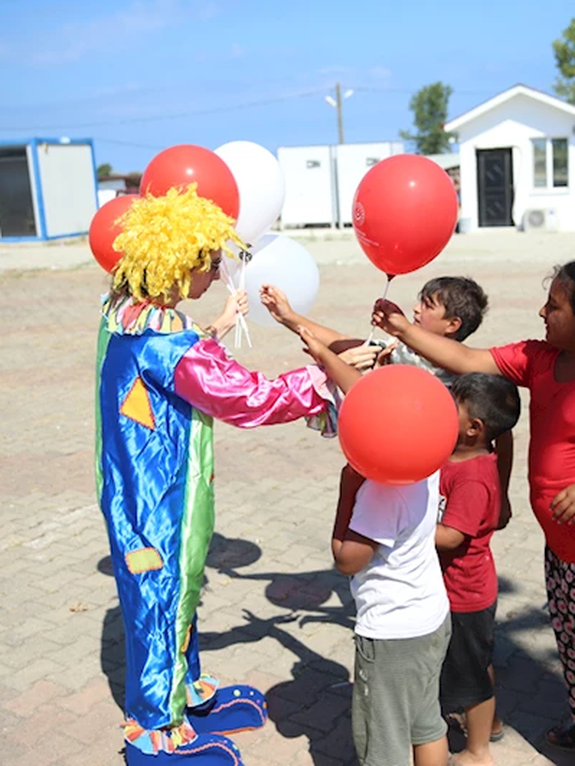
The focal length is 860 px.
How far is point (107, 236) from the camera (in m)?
3.486
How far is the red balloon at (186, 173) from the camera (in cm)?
314.7
